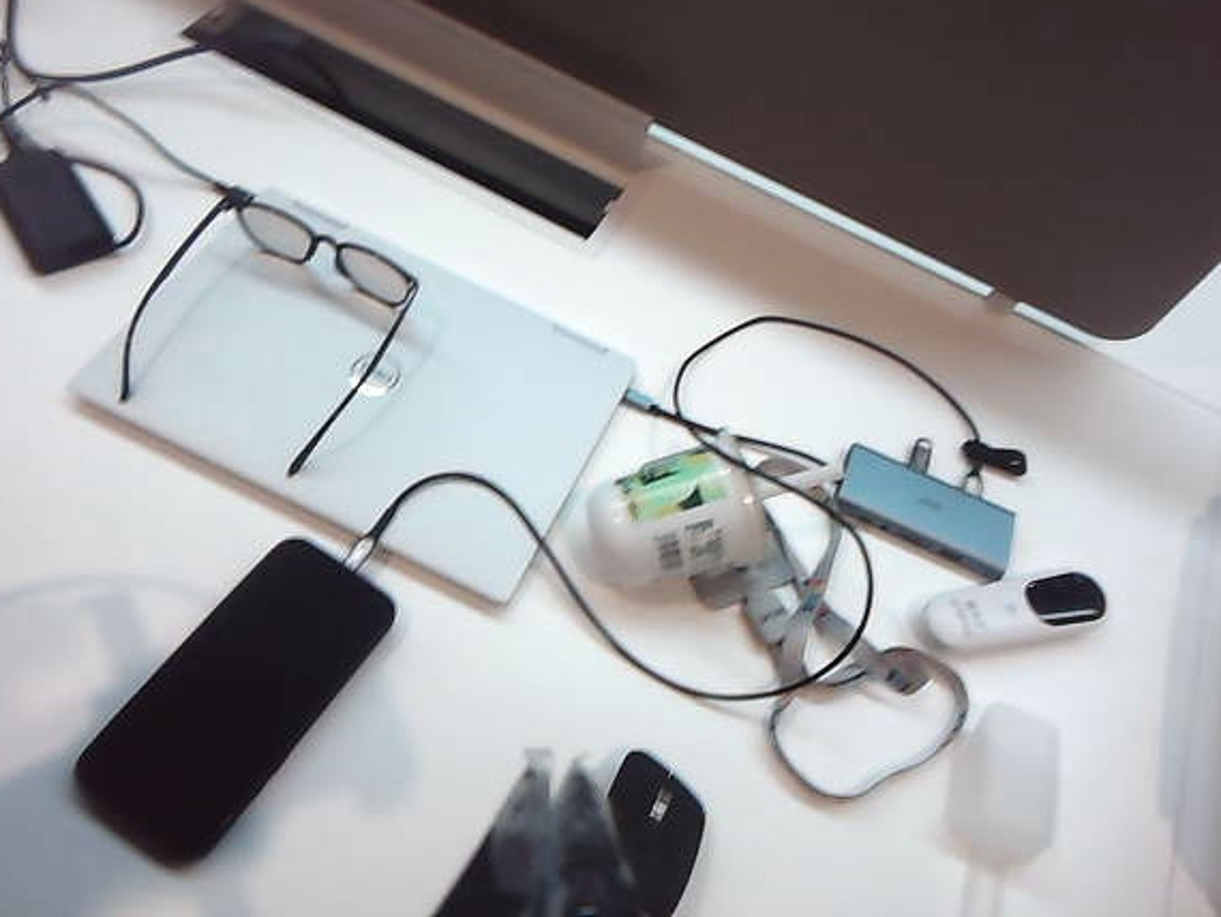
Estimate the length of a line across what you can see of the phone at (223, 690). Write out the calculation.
True size ≈ 8.3 cm
Endpoints: (175, 650), (292, 748)
Size in pixels = √((292 − 175)² + (748 − 650)²) = 153 px
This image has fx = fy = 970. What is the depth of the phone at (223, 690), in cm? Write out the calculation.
Distance = focal length × true size ÷ size in pixels = 970 × 8.3 ÷ 153 = 52.6 cm
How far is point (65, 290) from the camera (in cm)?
64.2
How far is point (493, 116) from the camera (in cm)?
82.2
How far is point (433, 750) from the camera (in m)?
0.53
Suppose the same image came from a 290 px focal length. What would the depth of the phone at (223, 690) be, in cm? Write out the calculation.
Distance = focal length × true size ÷ size in pixels = 290 × 8.3 ÷ 153 = 15.7 cm
